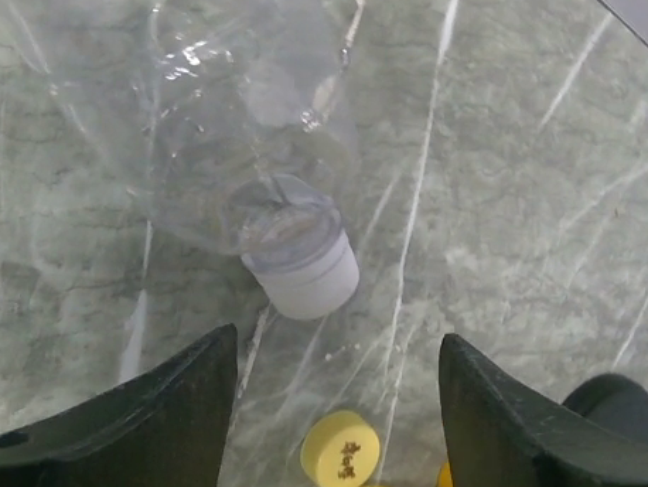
Q: Is the cap located at (341, 448) on the right-hand or left-hand side of the bottle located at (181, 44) in this picture?
A. right
B. left
A: A
Q: Is the width of the cap located at (341, 448) shorter than 5 cm?
A. No
B. Yes
A: B
Q: To get to the cap located at (341, 448), what vertical direction in the photo does the bottle need to move in?
A. down
B. up
A: A
